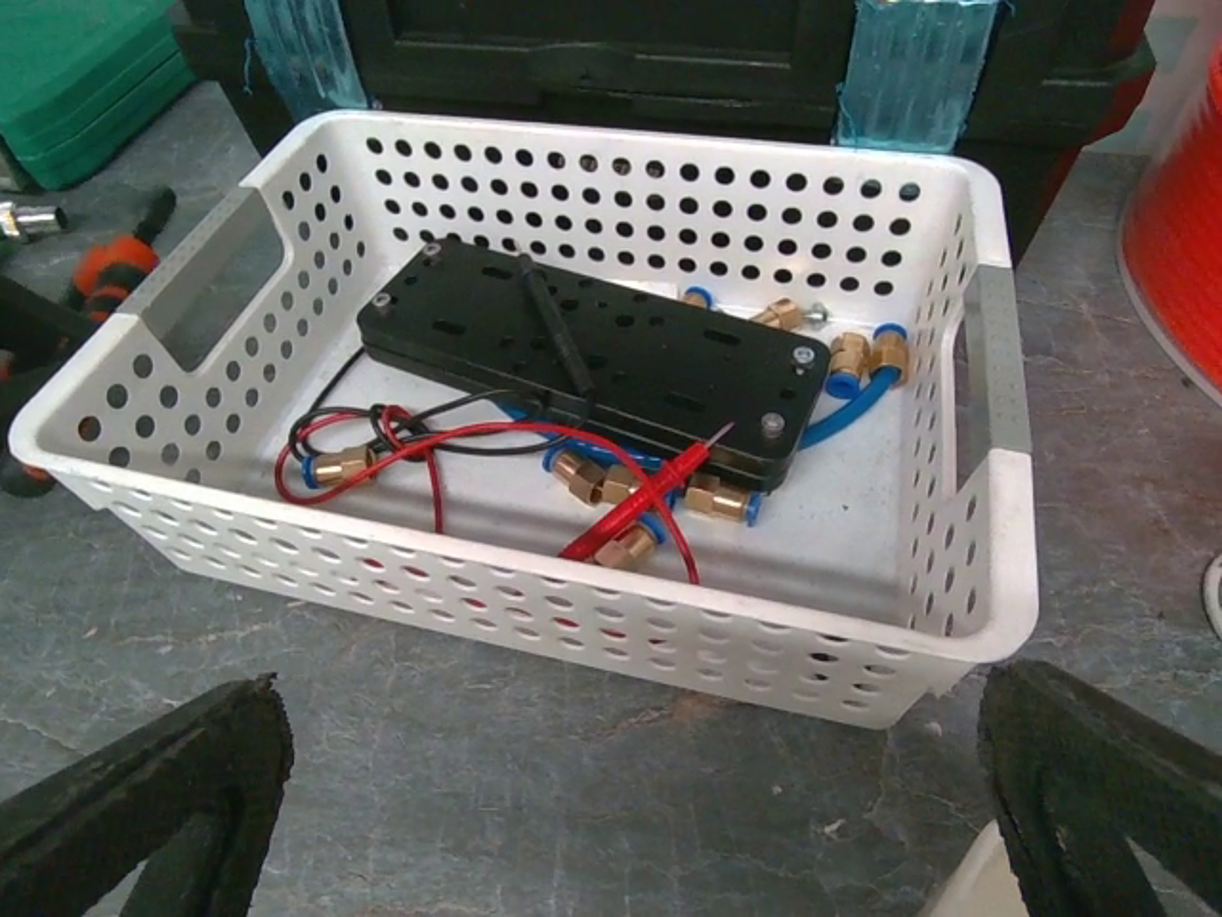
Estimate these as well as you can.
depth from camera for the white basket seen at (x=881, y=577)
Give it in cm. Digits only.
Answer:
26.6
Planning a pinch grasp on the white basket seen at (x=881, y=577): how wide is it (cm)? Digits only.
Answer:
29.3
